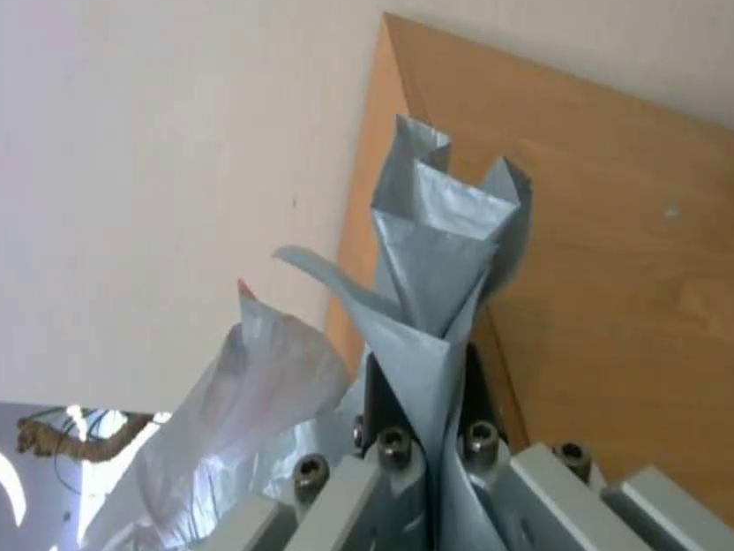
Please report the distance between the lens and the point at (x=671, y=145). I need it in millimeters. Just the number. 297
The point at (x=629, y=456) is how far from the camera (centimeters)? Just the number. 12.5
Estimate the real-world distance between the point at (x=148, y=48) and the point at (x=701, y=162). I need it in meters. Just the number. 0.412
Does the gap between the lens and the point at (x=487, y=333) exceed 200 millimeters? no
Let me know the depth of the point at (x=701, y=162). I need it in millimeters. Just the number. 288
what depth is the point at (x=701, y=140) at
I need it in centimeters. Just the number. 32.2
